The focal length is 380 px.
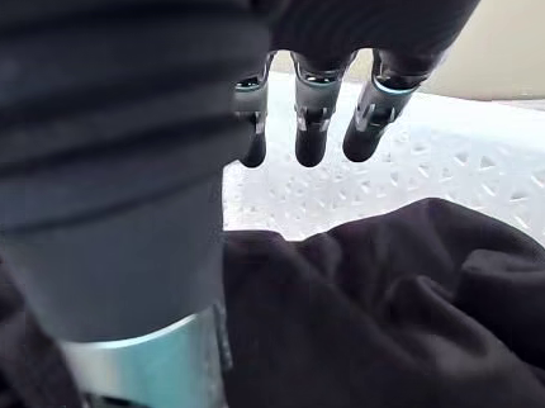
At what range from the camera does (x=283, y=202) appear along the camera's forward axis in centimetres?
23.5

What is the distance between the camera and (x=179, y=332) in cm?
6.2

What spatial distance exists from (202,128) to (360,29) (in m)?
0.04

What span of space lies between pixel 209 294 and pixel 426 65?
7.6cm

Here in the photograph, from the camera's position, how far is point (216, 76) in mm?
54

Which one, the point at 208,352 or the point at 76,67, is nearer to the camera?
the point at 76,67

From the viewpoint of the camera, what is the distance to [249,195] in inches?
9.58

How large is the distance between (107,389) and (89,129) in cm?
4.3

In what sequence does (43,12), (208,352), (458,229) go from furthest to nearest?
(458,229) → (208,352) → (43,12)

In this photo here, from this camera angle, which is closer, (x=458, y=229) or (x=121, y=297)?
(x=121, y=297)

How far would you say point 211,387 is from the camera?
6.9 centimetres

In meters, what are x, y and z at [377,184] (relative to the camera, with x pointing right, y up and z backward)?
(0.056, 0.010, -0.212)

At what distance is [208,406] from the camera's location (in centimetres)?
6.9

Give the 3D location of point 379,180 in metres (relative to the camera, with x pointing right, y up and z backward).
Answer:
(0.057, 0.012, -0.211)

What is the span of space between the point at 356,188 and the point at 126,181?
180mm

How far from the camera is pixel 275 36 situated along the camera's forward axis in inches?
2.92

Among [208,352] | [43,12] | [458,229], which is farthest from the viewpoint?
[458,229]

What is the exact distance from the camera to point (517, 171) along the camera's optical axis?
0.581 feet

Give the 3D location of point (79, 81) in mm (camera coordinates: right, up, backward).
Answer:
(-23, 14, -45)

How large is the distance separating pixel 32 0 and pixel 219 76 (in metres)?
0.02

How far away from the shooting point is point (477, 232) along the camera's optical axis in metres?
0.15
